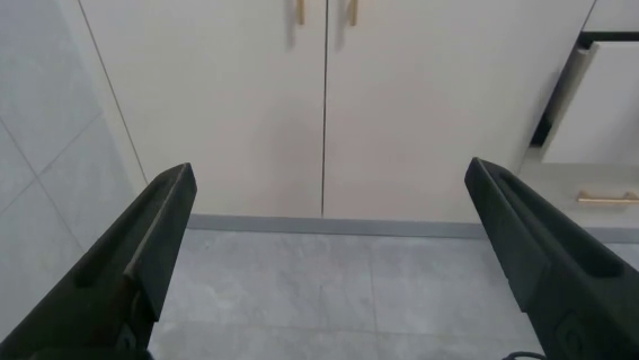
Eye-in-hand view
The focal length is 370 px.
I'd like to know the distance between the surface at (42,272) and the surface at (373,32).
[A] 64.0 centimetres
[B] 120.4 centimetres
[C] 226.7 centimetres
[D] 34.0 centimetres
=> A
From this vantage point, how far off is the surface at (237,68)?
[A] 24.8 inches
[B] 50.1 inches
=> A
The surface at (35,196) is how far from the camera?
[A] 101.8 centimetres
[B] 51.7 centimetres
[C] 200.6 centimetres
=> B
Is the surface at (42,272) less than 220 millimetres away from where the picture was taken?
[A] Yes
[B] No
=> B
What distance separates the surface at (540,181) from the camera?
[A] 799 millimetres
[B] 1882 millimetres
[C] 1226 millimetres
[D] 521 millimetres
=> A
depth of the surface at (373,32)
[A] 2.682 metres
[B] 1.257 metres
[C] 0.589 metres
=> C
